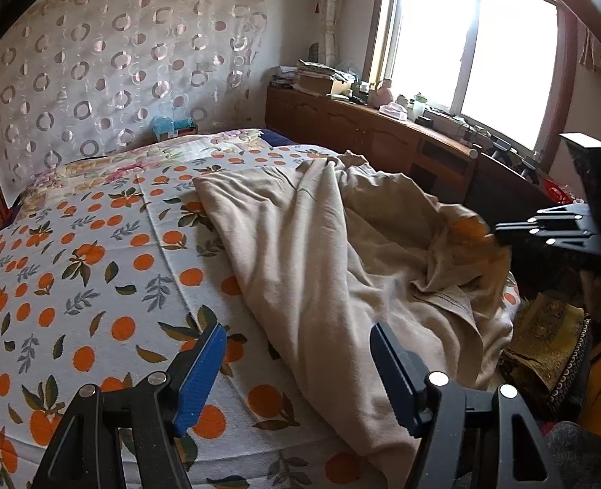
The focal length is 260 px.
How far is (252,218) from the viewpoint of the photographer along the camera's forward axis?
253 millimetres

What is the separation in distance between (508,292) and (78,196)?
58.2 centimetres

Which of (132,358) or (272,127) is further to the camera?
(272,127)

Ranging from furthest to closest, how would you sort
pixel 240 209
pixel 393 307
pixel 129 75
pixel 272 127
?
pixel 272 127 → pixel 129 75 → pixel 240 209 → pixel 393 307

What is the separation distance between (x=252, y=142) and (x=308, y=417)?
1310mm

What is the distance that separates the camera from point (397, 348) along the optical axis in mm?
88

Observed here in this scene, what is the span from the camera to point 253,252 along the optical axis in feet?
0.708

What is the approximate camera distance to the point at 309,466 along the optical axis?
104 millimetres

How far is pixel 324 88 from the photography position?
62.96 inches

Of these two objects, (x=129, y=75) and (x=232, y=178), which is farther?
(x=129, y=75)

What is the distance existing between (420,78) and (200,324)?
2062 mm

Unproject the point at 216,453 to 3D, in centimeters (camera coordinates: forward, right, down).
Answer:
(10.2, -4.6, 11.2)

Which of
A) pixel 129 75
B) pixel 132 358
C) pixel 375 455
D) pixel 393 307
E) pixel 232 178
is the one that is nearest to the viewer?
pixel 375 455

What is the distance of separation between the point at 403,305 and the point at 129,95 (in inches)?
81.84

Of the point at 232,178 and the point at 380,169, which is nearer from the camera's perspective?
the point at 232,178

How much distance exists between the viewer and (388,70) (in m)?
1.637

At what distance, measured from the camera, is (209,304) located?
0.183m

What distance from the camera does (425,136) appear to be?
1.183 m

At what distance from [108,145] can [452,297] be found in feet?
6.999

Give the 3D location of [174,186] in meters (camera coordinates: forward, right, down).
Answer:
(0.310, -0.166, -0.078)

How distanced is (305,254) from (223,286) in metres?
0.070

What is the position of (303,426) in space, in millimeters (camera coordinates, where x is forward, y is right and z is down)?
(124, 2, 105)

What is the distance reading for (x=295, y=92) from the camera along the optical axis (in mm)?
1788
